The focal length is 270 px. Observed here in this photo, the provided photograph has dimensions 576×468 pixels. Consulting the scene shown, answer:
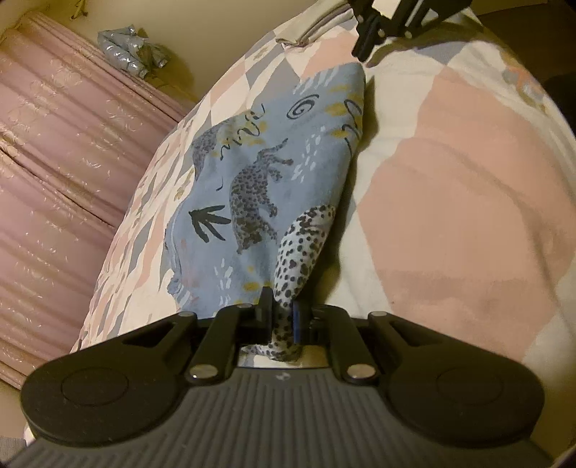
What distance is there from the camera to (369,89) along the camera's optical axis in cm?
18.4

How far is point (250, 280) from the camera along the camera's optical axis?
170mm

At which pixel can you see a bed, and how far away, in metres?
[450, 202], 0.101 metres

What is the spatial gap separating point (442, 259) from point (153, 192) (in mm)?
1013

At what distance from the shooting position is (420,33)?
0.149 metres

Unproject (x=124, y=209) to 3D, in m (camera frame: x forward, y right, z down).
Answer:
(1.699, -1.159, -0.148)

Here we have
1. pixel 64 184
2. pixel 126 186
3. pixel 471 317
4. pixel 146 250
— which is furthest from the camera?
pixel 126 186

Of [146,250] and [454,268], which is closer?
[454,268]

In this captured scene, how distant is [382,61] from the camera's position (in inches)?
7.38

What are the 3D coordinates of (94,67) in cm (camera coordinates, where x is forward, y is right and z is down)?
(149.2, -157.4, -135.0)

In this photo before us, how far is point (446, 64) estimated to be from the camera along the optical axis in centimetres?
13.0

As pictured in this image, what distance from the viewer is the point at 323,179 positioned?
0.146 metres

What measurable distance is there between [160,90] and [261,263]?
8.004 feet

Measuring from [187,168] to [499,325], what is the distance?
57.0 centimetres

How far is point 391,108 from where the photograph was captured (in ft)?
0.505

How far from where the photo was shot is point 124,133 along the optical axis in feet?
5.697

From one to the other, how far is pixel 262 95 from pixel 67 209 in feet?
5.805

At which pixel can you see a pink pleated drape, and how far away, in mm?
(61, 173), 1371 mm

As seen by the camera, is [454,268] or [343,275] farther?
[343,275]
